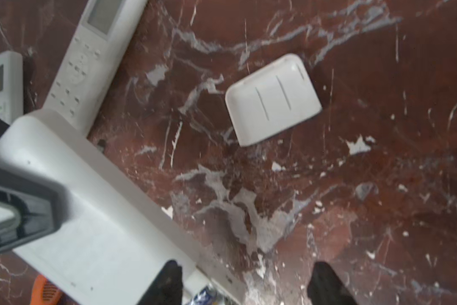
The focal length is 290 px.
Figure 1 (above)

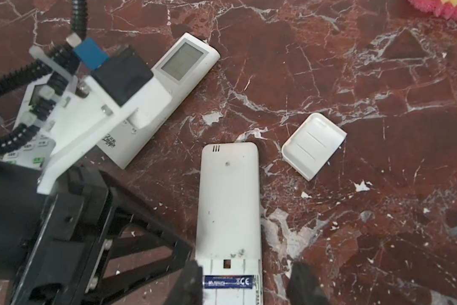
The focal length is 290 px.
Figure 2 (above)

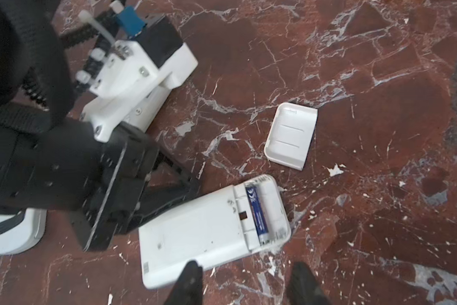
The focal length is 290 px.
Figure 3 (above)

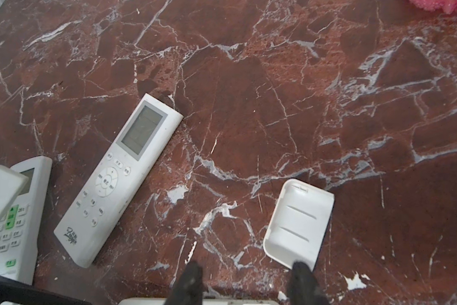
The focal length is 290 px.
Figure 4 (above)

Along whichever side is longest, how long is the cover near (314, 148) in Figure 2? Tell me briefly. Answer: Estimated 5.7 centimeters.
